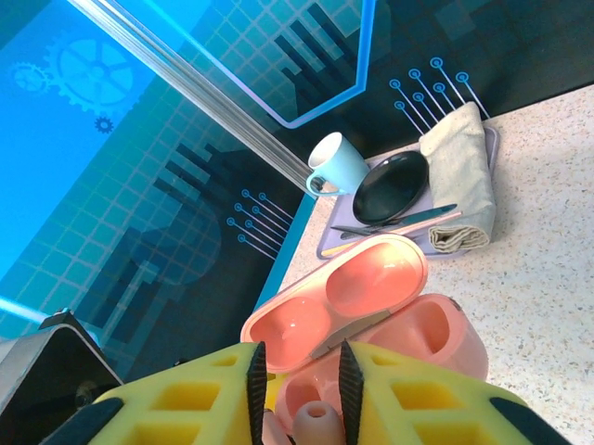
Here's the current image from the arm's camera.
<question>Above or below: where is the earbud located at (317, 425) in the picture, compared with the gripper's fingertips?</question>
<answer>below</answer>
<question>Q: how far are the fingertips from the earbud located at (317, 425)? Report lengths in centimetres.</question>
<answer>around 1.7 cm</answer>
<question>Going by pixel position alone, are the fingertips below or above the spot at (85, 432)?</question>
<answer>above</answer>
